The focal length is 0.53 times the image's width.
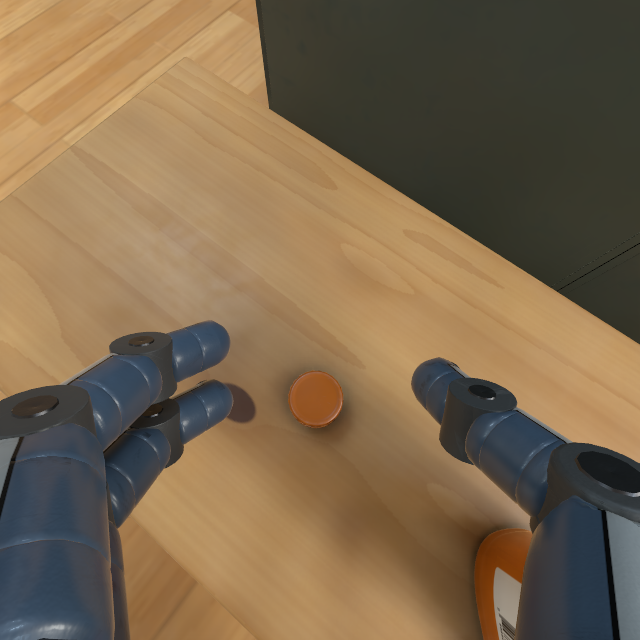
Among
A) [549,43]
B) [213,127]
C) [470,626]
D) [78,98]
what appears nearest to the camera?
[470,626]

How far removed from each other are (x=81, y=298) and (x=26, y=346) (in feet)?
0.17

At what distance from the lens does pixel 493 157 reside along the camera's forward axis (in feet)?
1.17

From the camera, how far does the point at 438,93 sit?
341 millimetres

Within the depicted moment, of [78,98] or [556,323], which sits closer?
[556,323]

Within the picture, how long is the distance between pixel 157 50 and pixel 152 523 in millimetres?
1215

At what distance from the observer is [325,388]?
0.25 m

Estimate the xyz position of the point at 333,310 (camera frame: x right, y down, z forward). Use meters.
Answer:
(0.011, -0.008, 0.290)

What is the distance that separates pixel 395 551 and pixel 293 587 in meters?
0.07

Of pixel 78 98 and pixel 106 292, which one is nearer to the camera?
pixel 106 292

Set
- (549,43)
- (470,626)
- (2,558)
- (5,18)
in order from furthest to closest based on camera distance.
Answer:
(5,18) > (549,43) > (470,626) > (2,558)

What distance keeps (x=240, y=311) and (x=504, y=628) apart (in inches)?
10.19

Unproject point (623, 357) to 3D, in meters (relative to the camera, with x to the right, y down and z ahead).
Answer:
(0.244, 0.030, 0.285)

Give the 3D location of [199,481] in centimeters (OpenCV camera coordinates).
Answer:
(-8.5, 11.3, 24.9)

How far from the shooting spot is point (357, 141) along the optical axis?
0.46 meters

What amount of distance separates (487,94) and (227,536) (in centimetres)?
41.2

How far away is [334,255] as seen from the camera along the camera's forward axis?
1.003 feet

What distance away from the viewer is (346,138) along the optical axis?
467 millimetres

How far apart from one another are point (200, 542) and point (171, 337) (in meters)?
0.20

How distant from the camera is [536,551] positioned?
6.2 centimetres

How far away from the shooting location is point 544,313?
11.59 inches

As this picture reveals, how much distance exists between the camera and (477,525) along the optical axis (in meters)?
0.24

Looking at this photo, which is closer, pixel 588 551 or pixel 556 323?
pixel 588 551
